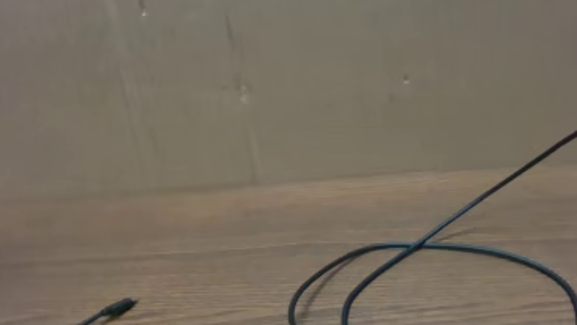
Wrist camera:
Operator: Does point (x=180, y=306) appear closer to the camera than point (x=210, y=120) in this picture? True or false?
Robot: true
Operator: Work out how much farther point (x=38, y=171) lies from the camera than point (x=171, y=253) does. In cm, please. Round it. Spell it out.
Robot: eighteen centimetres
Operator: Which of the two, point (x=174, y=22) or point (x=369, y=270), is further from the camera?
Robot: point (x=174, y=22)
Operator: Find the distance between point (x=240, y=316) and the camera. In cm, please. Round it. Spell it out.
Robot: forty-one centimetres
